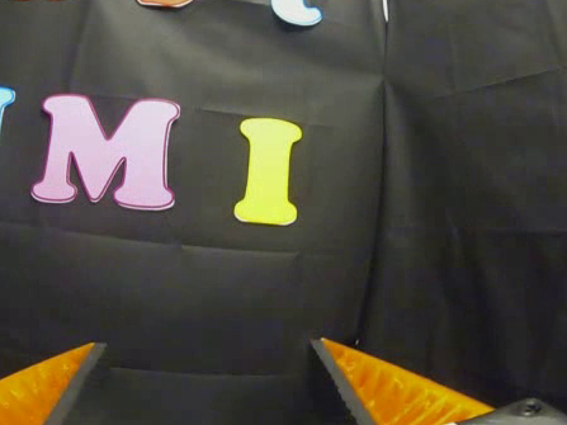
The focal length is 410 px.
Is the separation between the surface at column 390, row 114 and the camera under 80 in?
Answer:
Yes.
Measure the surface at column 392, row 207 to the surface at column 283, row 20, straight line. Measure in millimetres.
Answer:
About 678 mm.
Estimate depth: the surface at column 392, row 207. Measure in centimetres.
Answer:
About 108.6 cm.
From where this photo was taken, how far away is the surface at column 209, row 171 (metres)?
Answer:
About 0.993 m.
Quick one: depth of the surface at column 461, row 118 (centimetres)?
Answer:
About 93.4 cm.
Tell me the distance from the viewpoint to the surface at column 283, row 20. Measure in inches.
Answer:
About 41.7 in.
